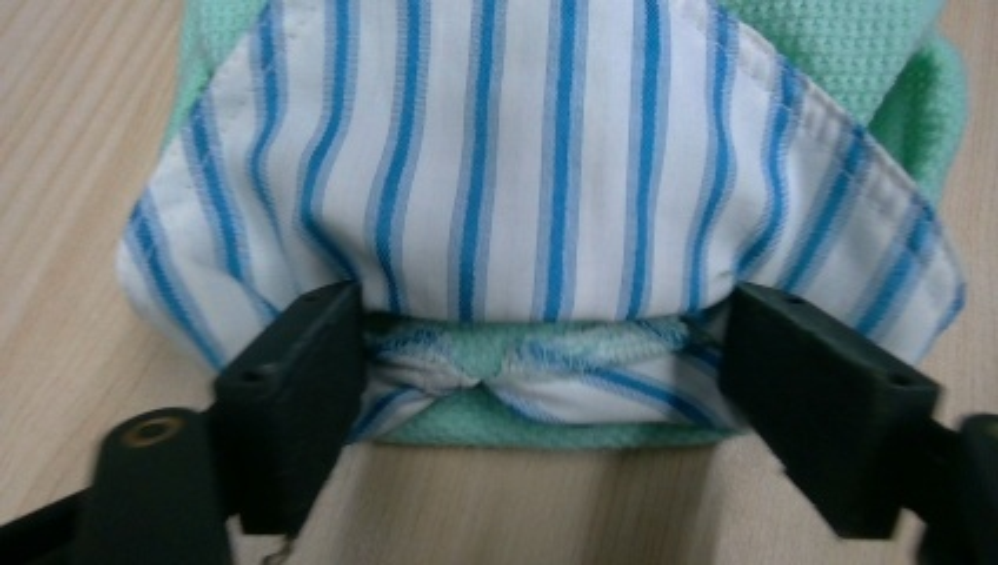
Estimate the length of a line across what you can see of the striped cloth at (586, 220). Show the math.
Real size ≈ 12.9 cm
Endpoints: (130, 220), (935, 220)
Apparent size = 935 - 130 = 805 px
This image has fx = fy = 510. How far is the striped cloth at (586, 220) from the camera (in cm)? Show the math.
Depth = focal length · real size / apparent size = 510 · 12.9 / 805 = 8.2 cm
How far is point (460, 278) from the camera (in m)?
0.08
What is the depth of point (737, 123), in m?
0.08
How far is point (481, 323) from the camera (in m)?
0.09
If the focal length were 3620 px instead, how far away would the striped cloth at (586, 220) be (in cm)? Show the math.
Depth = focal length · real size / apparent size = 3620 · 12.9 / 805 = 58.0 cm
